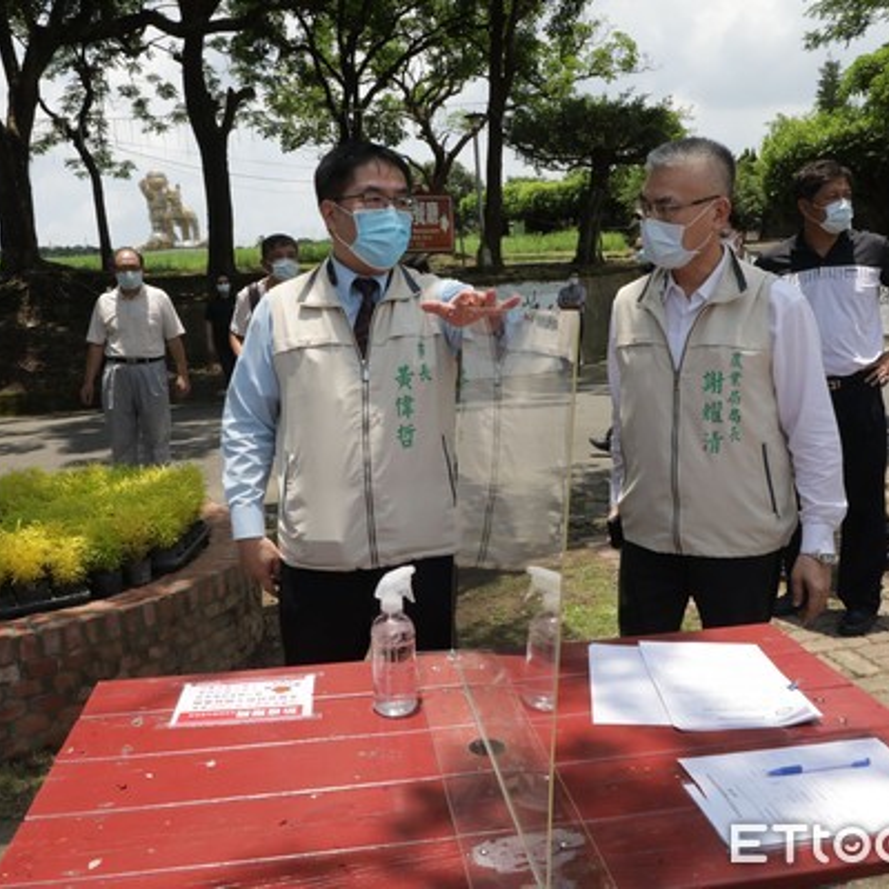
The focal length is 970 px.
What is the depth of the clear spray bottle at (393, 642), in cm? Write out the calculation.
Edge pixels: (390, 570), (396, 718)
True span across the view ~ 29.6 cm
Span in the image = sqrt((396 - 390)**2 + (718 - 570)**2) = 148 px
Depth = focal length * true span / span in the image = 970 * 29.6 / 148 = 194.0 cm
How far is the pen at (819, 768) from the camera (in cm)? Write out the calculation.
Edge pixels: (767, 773), (871, 761)
True span across the view ~ 17.5 cm
Span in the image = sqrt((871 - 767)**2 + (773 - 761)**2) = 105 px
Depth = focal length * true span / span in the image = 970 * 17.5 / 105 = 161.7 cm
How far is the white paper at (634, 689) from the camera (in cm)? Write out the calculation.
Edge pixels: (628, 644), (628, 725)
True span across the view ~ 16.3 cm
Span in the image = 725 - 644 = 81 px
Depth = focal length * true span / span in the image = 970 * 16.3 / 81 = 195.2 cm
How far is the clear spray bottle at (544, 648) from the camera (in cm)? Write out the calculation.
Edge pixels: (546, 568), (538, 711)
True span across the view ~ 21.2 cm
Span in the image = sqrt((546 - 538)**2 + (711 - 568)**2) = 143 px
Depth = focal length * true span / span in the image = 970 * 21.2 / 143 = 143.8 cm
